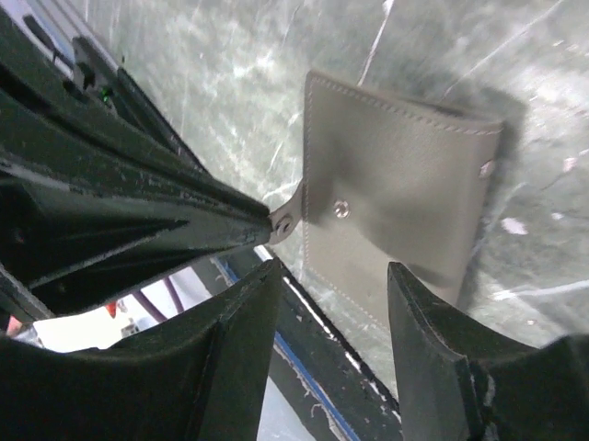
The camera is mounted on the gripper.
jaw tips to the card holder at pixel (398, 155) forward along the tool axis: 0.025 m
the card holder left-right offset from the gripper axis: right by 0.023 m
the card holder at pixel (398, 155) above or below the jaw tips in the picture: above
